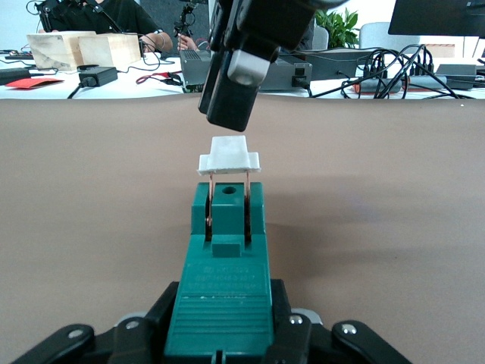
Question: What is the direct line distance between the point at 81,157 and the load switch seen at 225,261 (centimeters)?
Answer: It comes to 26 centimeters.

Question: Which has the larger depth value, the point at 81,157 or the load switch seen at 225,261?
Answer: That's the point at 81,157.

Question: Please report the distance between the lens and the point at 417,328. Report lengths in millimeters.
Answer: Roughly 150 millimeters from the viewpoint.

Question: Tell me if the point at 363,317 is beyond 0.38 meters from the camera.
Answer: No.

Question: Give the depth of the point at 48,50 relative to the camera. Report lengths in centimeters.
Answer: Estimated at 85 centimeters.

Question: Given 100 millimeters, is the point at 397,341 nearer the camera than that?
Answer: No.

